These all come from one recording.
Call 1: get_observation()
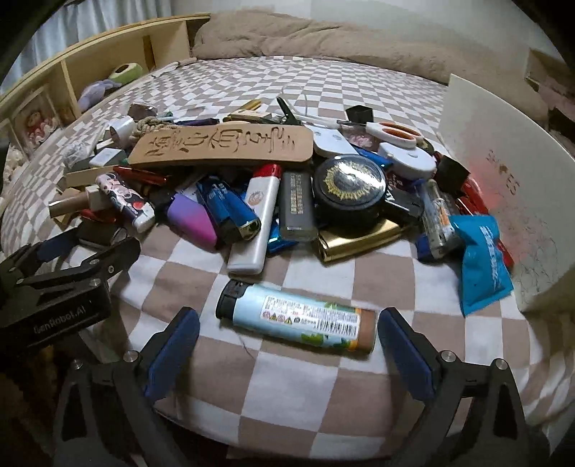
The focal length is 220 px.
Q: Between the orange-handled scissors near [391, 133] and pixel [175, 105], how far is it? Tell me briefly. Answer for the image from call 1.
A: It comes to 41.8 cm.
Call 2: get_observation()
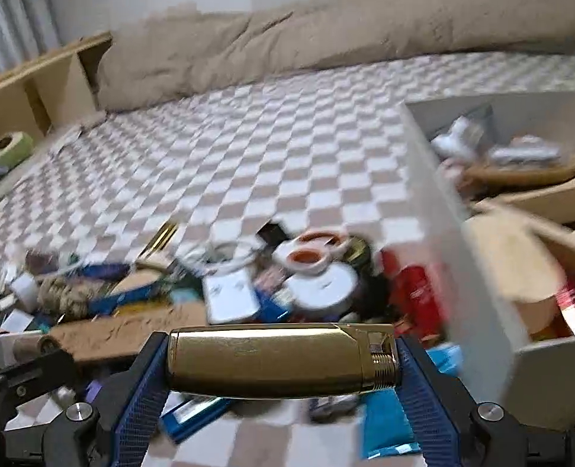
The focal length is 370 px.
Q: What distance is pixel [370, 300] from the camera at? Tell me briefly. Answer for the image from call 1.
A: Approximately 11.3 cm.
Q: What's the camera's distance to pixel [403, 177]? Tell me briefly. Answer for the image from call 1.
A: It's roughly 17.5 cm from the lens.
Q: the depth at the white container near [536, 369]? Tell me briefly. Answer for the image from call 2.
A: 10.5 cm from the camera.
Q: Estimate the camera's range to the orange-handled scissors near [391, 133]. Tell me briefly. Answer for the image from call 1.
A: Maybe 19.2 cm.
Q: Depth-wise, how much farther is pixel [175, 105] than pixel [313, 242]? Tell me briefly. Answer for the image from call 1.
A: Something like 21.1 cm.
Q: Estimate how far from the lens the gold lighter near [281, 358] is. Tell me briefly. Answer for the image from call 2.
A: Around 10.4 cm.
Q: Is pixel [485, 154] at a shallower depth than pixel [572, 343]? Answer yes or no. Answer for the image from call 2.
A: no
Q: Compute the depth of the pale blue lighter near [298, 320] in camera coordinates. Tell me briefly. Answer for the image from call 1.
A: Close to 10.0 cm.
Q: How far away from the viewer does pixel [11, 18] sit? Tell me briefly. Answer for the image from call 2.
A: Looks like 94.2 cm.
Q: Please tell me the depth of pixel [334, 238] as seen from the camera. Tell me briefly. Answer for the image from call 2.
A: Pixel [334, 238] sits about 33.2 cm away.
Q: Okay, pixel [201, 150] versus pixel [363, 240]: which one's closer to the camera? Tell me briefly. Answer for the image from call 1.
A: Pixel [363, 240] is nearer.
